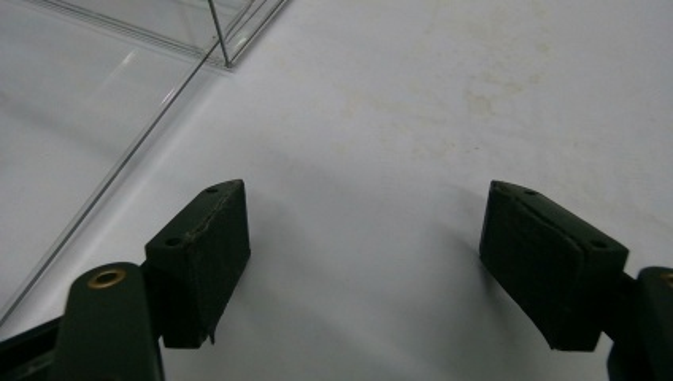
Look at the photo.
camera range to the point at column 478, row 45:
0.157 m
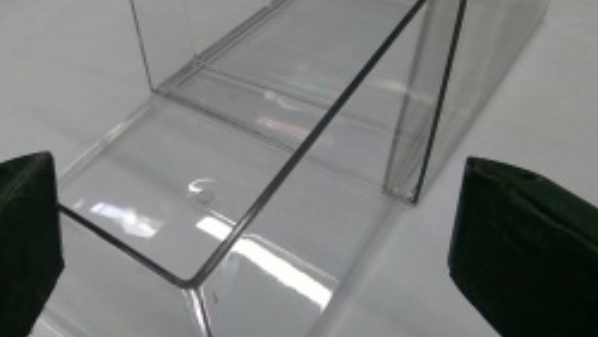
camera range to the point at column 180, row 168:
0.246 m
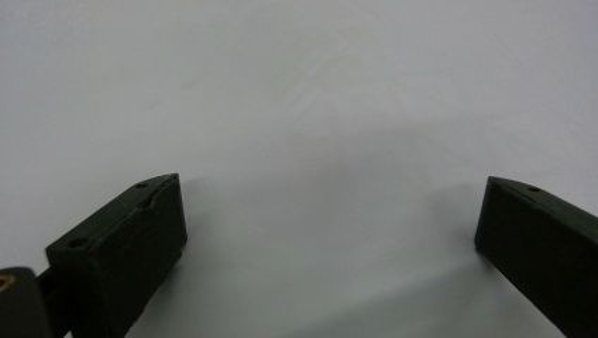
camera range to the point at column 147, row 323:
0.097 m
